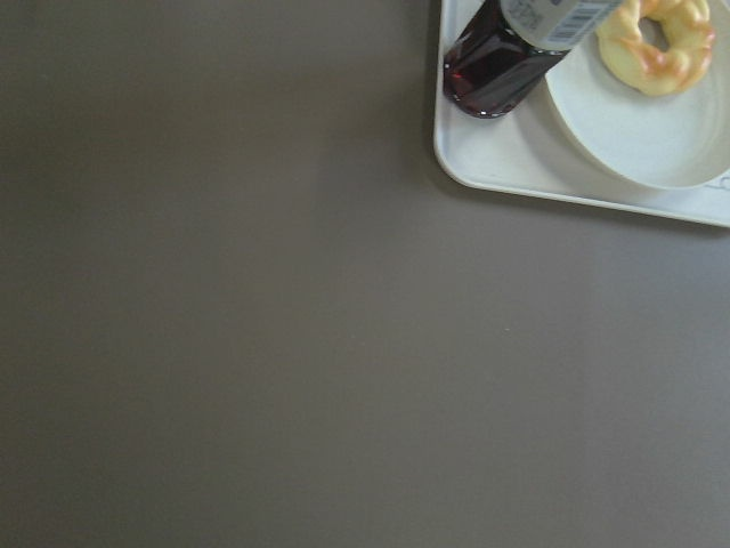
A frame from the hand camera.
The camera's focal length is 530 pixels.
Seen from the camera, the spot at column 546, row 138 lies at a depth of 43 cm.
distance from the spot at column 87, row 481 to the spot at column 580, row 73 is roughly 47 cm
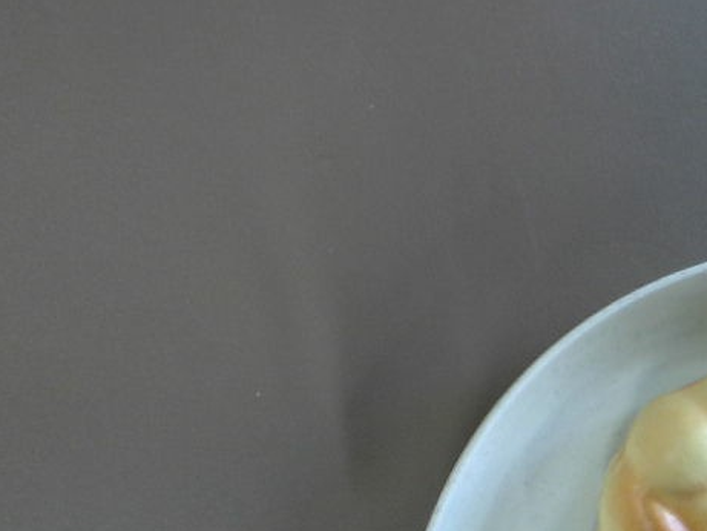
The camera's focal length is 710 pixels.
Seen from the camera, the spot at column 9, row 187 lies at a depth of 19 cm.
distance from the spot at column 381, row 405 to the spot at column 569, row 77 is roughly 10 cm
